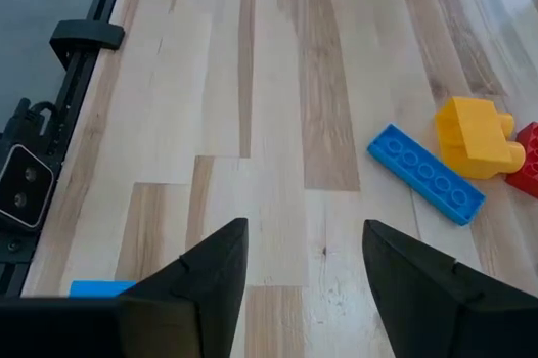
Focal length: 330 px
Q1. Tell me whether the jaws would still fall short of the yellow block at (x=474, y=128) once pushed 400 mm along their axis. Answer yes or no.
A1. No

Q2. Question for the scene: gripper goes 300 mm ahead in its facing direction — is the blue block at (x=449, y=192) still beyond it? Answer yes or no.
A2. No

Q3. Determine the left-right offset of the red block at (x=535, y=179) from the fingertips.
A3. Roughly 203 mm to the right.

Q4. how far away is the red block at (x=535, y=179) from the camera in this shot
A4. About 271 mm from the camera.

Q5. Side of the yellow block at (x=474, y=128) with respect to the end effector: left or right?
A5. From what I can see, right.

Q6. How much do the fingers need to go left or right to get in line with the blue block at (x=449, y=192)?
A6. Estimate: 129 mm to the right.

